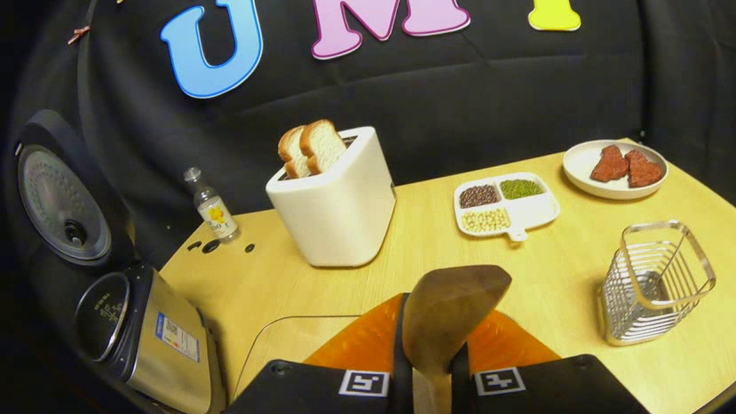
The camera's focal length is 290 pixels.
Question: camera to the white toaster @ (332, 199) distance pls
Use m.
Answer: 0.353

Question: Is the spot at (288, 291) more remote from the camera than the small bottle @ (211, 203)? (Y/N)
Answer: N

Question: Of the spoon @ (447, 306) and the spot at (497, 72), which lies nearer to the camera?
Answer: spoon @ (447, 306)

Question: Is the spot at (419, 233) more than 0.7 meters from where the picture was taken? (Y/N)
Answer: N

